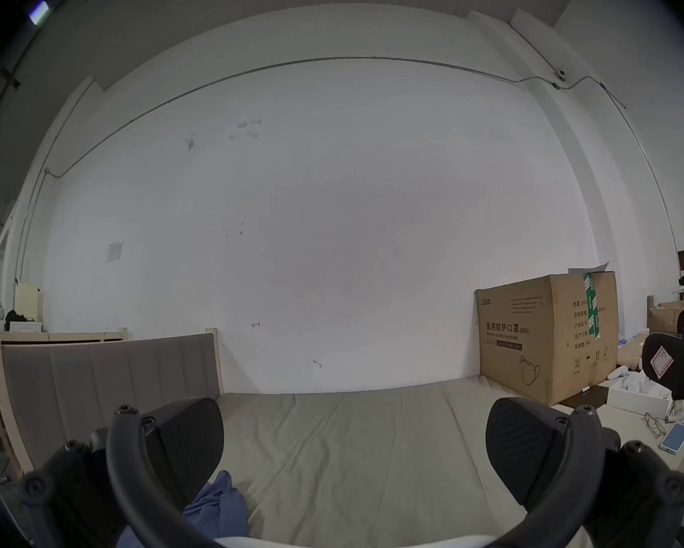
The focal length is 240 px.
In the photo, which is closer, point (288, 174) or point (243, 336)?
point (243, 336)

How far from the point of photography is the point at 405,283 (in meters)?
1.252

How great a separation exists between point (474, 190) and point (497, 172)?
0.993 feet

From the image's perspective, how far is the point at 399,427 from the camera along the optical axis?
683mm

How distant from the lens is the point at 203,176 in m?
1.426

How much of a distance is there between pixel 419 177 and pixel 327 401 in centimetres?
138.5

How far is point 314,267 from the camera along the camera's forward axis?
4.213ft

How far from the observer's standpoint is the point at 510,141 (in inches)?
55.74

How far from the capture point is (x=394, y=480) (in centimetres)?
40.4

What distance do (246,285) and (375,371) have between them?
858mm

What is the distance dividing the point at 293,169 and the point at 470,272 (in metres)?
1.254

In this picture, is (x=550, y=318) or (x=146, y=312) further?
(x=146, y=312)

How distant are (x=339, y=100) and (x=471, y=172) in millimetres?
1108

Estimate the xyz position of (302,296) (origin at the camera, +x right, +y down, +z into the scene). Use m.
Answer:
(-0.213, 0.121, 1.258)

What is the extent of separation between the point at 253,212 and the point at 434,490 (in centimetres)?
151.7

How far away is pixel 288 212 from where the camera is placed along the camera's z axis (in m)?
1.346

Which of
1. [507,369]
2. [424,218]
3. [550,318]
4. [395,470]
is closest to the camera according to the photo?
[395,470]

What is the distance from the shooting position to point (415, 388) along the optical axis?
1.079m

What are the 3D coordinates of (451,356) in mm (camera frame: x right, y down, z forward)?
(610, 454, 1173)

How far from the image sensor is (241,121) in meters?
1.505

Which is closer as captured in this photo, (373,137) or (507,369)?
(507,369)

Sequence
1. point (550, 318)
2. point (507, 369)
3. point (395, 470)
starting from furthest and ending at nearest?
1. point (507, 369)
2. point (550, 318)
3. point (395, 470)

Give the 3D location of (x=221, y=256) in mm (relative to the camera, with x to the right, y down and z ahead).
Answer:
(-728, -112, 1315)
